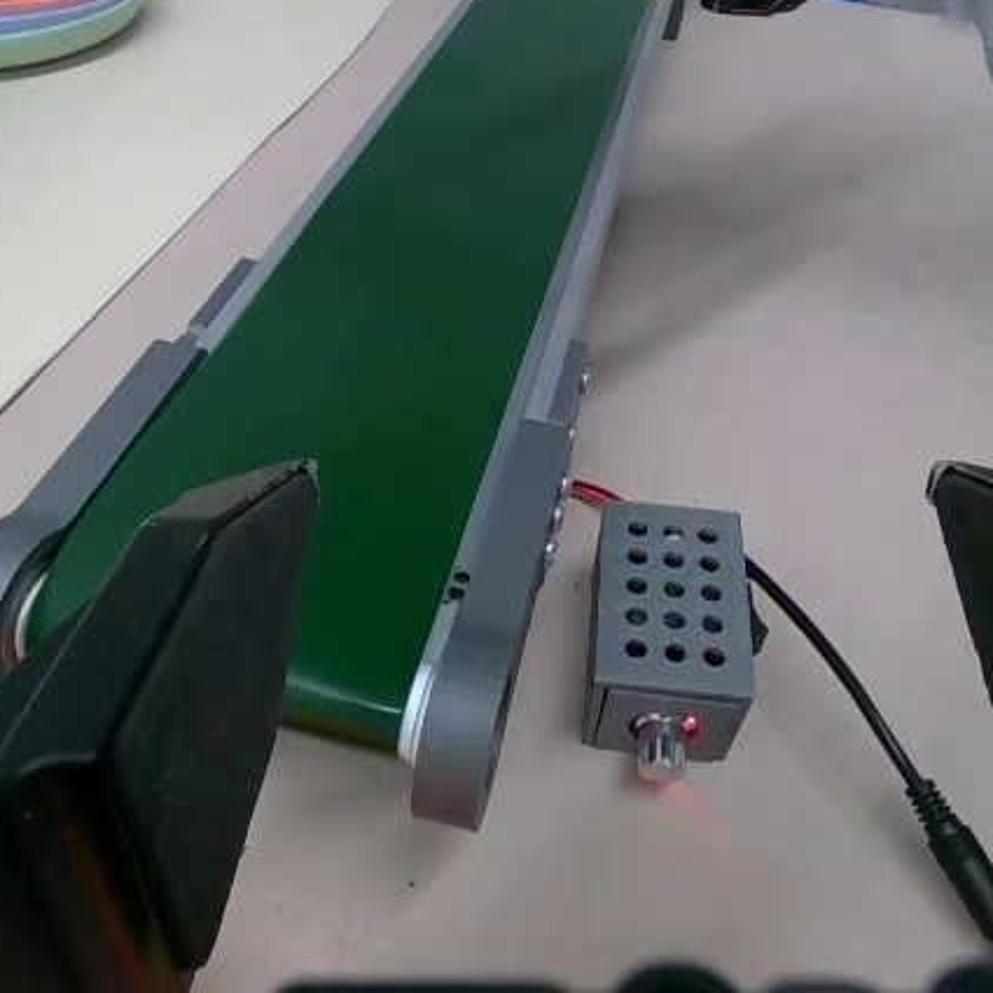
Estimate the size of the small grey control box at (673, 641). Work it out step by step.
Real size ≈ 6.5 cm
Edge pixels: (664, 780), (683, 507)
Size in the image = √((683 - 664)² + (780 - 507)²) = 274 px
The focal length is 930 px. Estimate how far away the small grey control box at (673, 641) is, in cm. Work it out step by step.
Depth = focal length · real size / size in the image = 930 · 6.5 / 274 = 22.1 cm
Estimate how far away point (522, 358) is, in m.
0.235
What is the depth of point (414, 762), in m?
0.163
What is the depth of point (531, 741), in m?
0.224
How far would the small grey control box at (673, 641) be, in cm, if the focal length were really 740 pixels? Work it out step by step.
Depth = focal length · real size / size in the image = 740 · 6.5 / 274 = 17.6 cm
